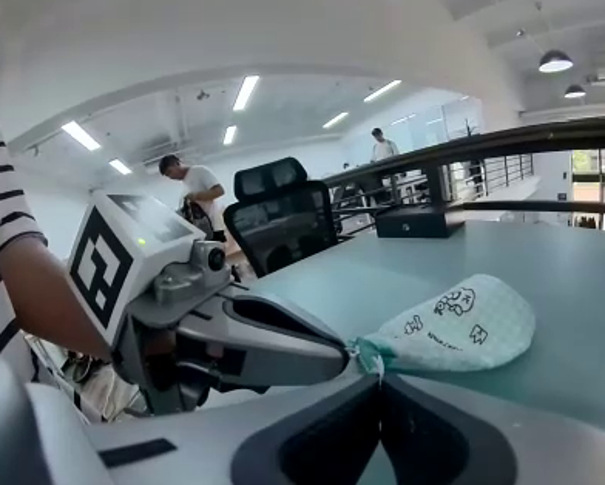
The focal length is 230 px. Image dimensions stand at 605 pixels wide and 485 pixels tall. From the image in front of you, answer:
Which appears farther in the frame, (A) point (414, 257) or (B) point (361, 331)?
(A) point (414, 257)

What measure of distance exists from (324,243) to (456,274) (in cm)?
88.1

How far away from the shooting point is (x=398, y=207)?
731 millimetres

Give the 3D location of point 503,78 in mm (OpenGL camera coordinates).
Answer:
(3986, 3789, -3237)

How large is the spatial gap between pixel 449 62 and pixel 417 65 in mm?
886

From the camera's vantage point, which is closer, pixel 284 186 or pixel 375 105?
pixel 284 186

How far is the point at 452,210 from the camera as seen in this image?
533mm

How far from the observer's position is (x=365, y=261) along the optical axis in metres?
0.56

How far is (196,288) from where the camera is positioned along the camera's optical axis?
0.16 meters

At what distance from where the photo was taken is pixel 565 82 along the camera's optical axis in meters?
2.39

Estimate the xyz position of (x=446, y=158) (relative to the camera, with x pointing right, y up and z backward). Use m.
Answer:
(0.478, 0.306, -0.679)

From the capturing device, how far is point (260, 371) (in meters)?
0.13

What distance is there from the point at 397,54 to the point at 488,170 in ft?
9.04

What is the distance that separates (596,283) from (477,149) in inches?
21.70

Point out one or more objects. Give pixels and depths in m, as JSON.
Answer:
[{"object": "pouch", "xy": [460, 320], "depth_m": 0.197}]

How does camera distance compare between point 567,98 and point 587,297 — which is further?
point 567,98

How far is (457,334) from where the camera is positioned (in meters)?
0.20

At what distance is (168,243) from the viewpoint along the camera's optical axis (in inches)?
6.41
